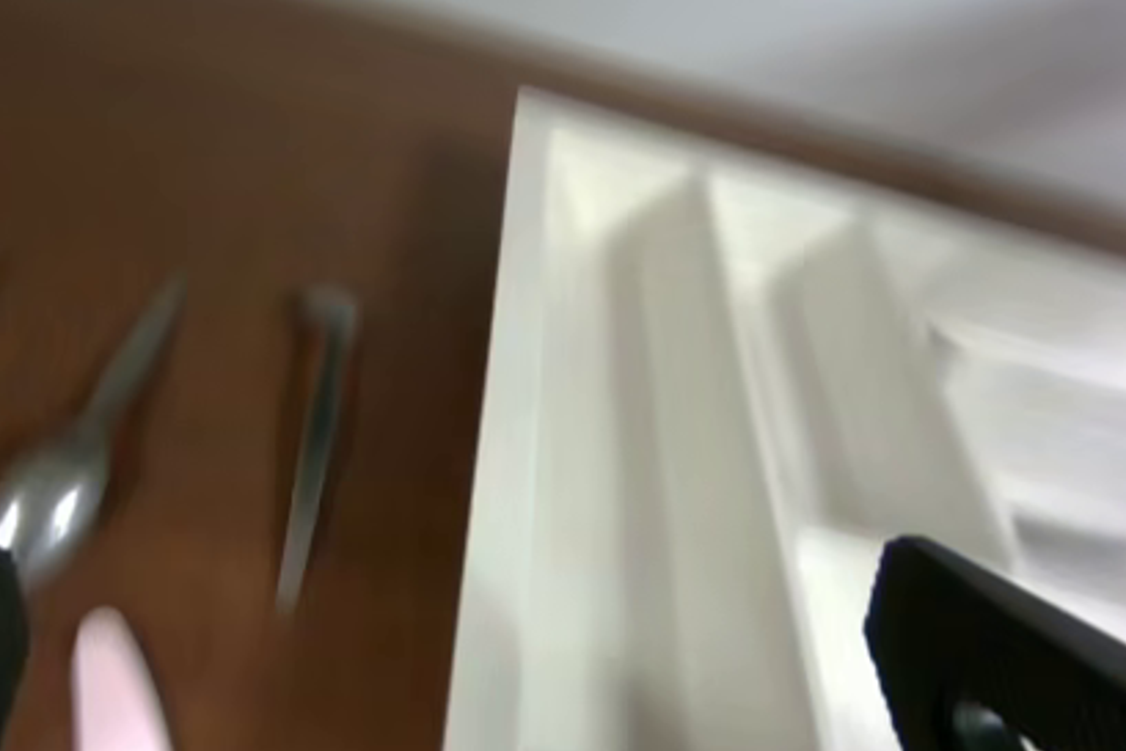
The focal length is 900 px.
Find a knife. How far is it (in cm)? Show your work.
Position in the image: (117, 727)
Edge pixels: (76, 689), (153, 687)
Apparent size = sqrt((153 - 76)^2 + (689 - 687)^2) = 77 px
Actual size: about 1.9 cm
Depth = focal length * actual size / apparent size = 900 * 1.9 / 77 = 22.2 cm
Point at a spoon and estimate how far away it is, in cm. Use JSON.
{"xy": [56, 477], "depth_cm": 25.4}
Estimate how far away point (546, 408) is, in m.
0.342
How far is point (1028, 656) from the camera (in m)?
0.070
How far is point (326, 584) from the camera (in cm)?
26.4
